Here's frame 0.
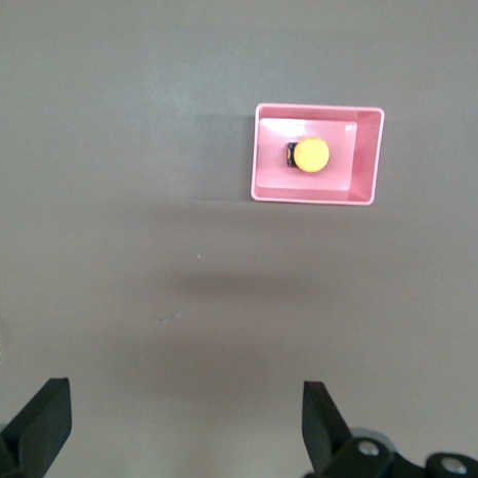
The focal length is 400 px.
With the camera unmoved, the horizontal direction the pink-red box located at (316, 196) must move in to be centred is left.
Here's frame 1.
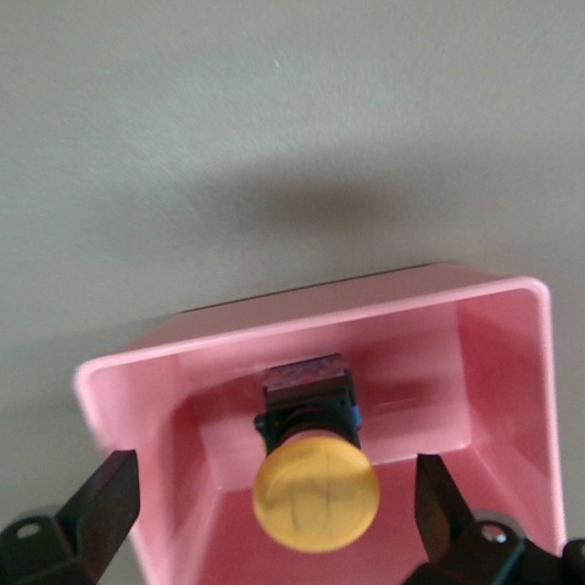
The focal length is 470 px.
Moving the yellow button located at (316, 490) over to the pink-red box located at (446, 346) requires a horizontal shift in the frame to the right.
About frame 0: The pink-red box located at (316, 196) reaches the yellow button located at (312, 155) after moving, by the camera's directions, 2.0 cm to the left, 3.8 cm up and 6.2 cm back.
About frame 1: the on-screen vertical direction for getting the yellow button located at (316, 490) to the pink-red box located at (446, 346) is up
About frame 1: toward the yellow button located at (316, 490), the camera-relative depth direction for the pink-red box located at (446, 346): closer
